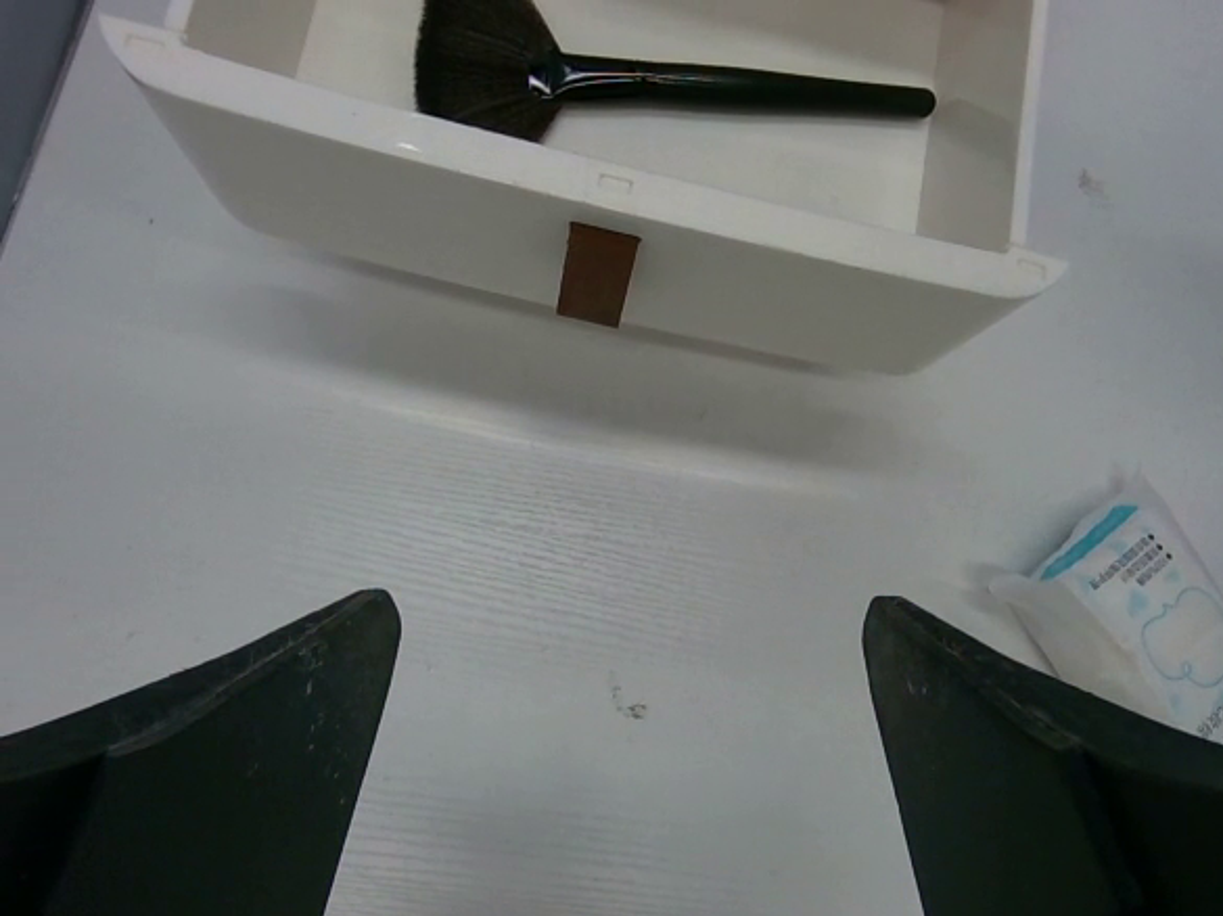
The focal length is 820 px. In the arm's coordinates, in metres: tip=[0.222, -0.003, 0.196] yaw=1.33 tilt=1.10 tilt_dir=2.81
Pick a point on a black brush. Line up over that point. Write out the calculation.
Black brush: at (494, 72)
Spot straight below the gripper: (563, 650)
Error right in the image: about -0.035 m
Error up in the image: about 0.188 m
Image right, in the arm's axes = (cos(yaw), sin(yaw)) = (cos(1.33), sin(1.33)) = (0.238, 0.971)
Image up, in the arm's axes = (-sin(yaw), cos(yaw)) = (-0.971, 0.238)
Move = error right * image right + error up * image up = -0.035 * (0.238, 0.971) + 0.188 * (-0.971, 0.238) = (-0.191, 0.011) m
New position = tip + move = (0.222, -0.003) + (-0.191, 0.011) = (0.031, 0.008) m
Distance to move = sqrt((-0.191)^2 + 0.011^2) = 0.191 m
Already lined up (within 0.02 m)? 0.191 >= 0.02, so no
